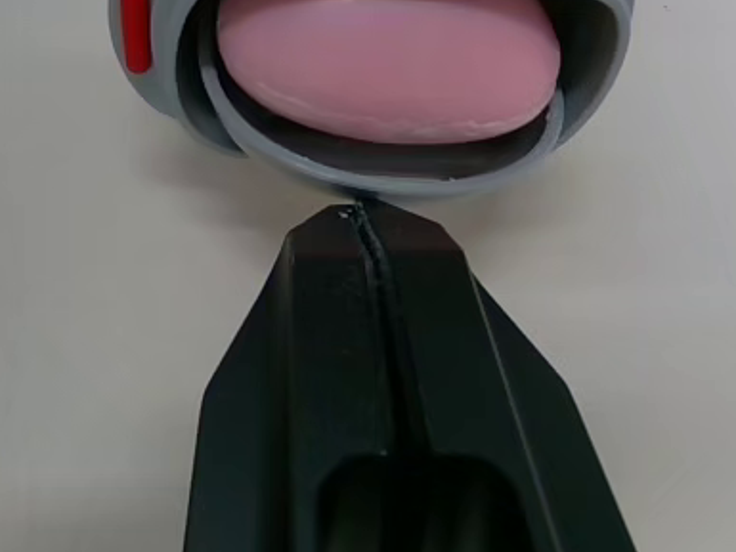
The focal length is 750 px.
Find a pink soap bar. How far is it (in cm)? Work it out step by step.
Position in the image: (389, 58)
Edge pixels: (220, 51), (558, 71)
Size in the image = √((558 - 220)² + (71 - 51)²) = 339 px
Real size ≈ 4.8 cm
Distance from the camera = focal length × real size / size in the image = 750 × 4.8 / 339 = 10.6 cm
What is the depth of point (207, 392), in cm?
6.6
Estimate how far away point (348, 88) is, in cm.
10.0
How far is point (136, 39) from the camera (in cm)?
10.7
